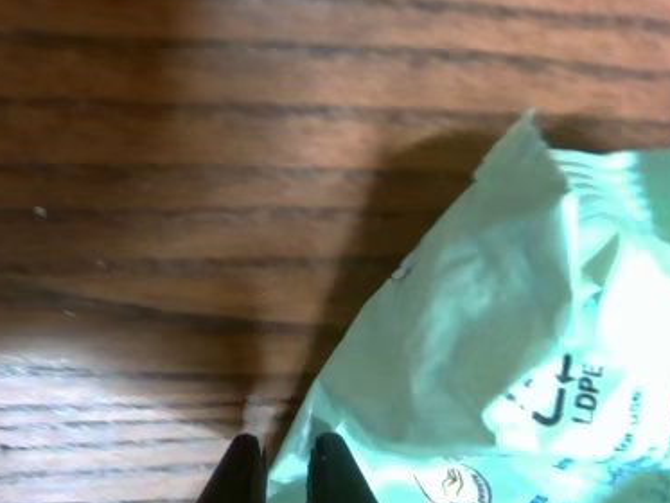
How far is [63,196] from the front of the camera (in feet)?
0.23

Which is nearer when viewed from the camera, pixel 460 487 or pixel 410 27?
pixel 410 27

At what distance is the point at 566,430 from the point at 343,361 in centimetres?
3.5

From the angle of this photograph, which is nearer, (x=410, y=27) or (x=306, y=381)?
(x=410, y=27)

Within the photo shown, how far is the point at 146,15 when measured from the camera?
64mm

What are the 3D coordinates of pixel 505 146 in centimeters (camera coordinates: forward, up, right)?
(8.8, 1.5, 2.5)

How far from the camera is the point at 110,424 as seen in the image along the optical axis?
0.09 meters

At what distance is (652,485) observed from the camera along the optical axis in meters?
0.10

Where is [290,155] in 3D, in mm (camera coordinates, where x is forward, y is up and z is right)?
(79, 13, -6)

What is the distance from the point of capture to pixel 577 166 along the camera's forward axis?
92 millimetres

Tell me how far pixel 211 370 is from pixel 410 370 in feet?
0.10

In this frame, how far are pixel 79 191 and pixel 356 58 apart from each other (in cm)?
3.9

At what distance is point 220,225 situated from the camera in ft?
0.26

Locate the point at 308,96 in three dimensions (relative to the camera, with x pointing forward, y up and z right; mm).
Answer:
(76, 20, -4)

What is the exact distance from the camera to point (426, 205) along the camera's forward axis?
0.09m

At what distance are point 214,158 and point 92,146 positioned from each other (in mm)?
15

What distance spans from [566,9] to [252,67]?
4.4 centimetres

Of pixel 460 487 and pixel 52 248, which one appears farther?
pixel 460 487

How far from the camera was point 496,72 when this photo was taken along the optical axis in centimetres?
8.3

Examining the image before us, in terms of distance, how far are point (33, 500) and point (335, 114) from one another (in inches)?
3.17

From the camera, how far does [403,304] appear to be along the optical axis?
89 millimetres
